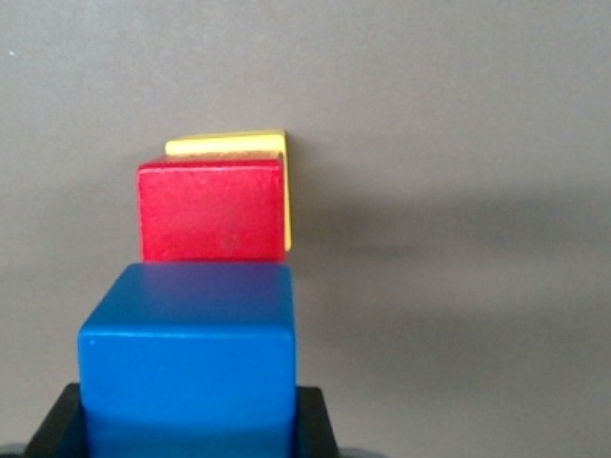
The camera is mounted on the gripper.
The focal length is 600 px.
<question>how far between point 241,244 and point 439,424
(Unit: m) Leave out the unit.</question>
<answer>0.188</answer>
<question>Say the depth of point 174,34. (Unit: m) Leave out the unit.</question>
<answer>0.281</answer>
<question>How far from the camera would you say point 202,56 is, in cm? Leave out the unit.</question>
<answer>28.3</answer>
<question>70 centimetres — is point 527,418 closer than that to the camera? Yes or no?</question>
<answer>Yes</answer>
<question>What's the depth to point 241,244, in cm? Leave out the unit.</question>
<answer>19.1</answer>
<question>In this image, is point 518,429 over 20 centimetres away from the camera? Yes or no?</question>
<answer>Yes</answer>
